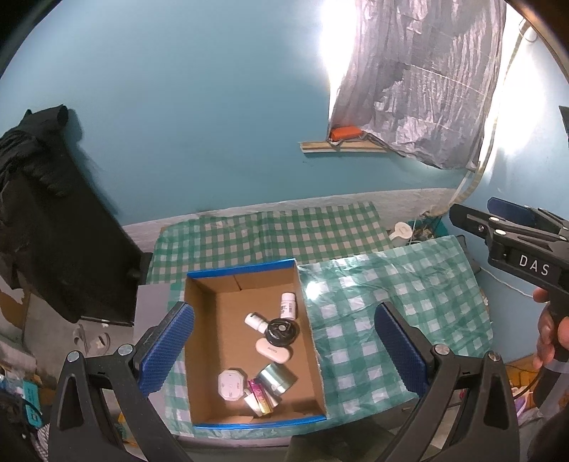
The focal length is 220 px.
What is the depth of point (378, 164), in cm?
90.7
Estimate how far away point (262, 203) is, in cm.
103.8
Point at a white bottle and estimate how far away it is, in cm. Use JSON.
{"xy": [287, 305], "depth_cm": 44.6}
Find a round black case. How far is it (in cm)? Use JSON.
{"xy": [281, 331], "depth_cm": 40.2}
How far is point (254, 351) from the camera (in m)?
0.414
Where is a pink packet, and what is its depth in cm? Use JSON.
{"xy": [261, 395], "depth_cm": 33.0}
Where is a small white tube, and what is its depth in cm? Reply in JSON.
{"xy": [256, 322], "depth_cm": 42.9}
